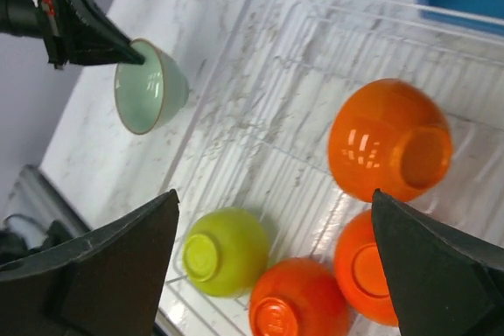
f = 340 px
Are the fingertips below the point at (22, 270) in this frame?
No.

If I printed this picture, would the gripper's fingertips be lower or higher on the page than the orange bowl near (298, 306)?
The gripper's fingertips are higher in the picture.

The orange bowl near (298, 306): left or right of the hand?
I'm going with right.

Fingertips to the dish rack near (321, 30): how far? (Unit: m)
0.361 m from the fingertips.

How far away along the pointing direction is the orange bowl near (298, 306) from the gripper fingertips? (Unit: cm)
Roughly 1.8 cm ahead of the tips.

